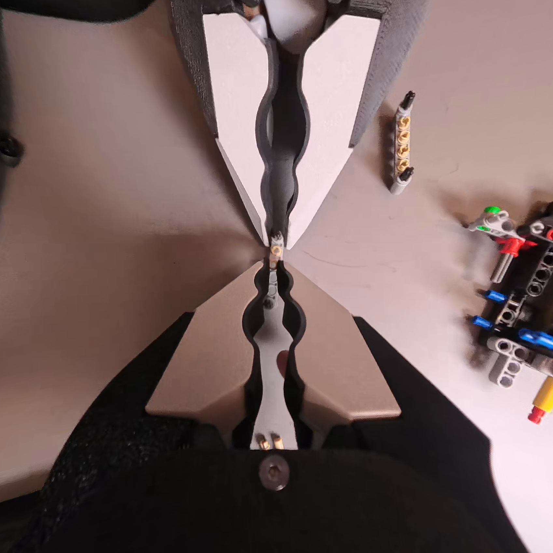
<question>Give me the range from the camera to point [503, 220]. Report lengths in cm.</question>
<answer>Approximately 12.8 cm.</answer>
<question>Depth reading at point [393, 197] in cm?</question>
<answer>It's about 16.3 cm away.</answer>
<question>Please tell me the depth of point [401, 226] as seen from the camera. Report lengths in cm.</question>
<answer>16.0 cm from the camera.</answer>
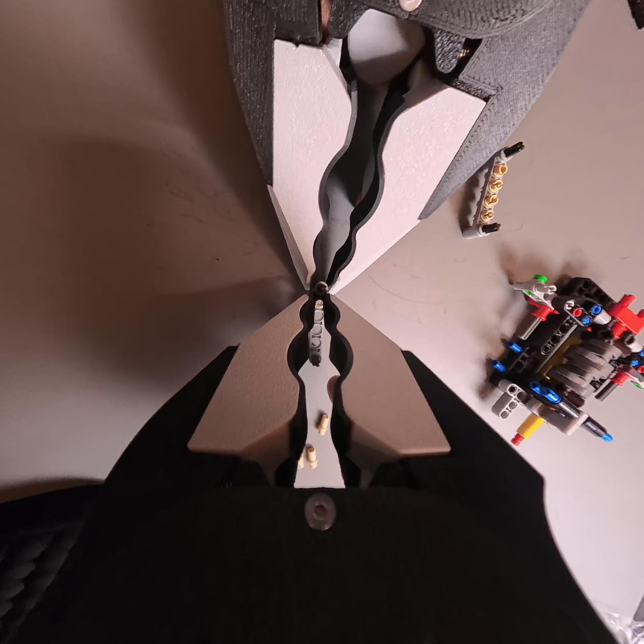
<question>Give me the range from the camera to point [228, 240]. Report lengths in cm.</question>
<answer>Approximately 15.3 cm.</answer>
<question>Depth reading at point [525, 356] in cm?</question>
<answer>It's about 17.9 cm away.</answer>
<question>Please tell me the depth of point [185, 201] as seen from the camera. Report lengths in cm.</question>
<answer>14.7 cm from the camera.</answer>
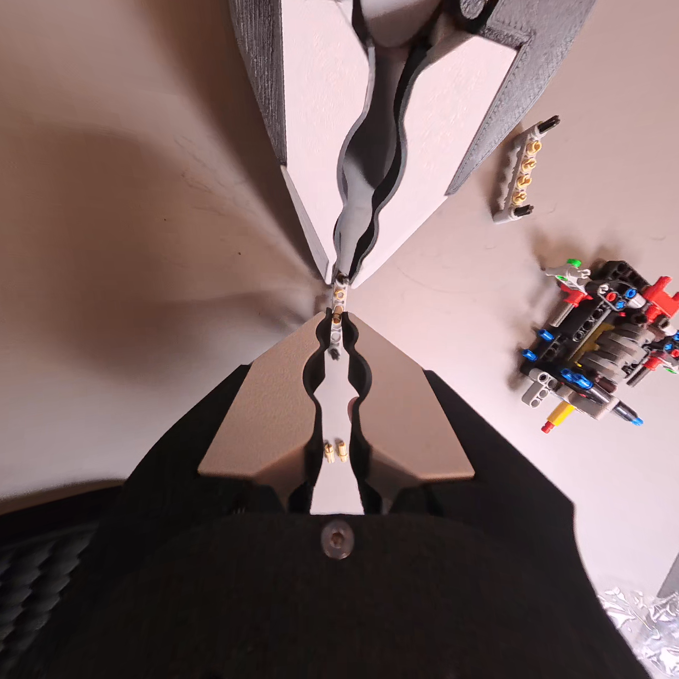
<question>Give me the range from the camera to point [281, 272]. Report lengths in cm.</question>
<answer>Approximately 16.2 cm.</answer>
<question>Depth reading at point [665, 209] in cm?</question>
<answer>It's about 17.9 cm away.</answer>
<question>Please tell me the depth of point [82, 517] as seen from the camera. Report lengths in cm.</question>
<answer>16.6 cm from the camera.</answer>
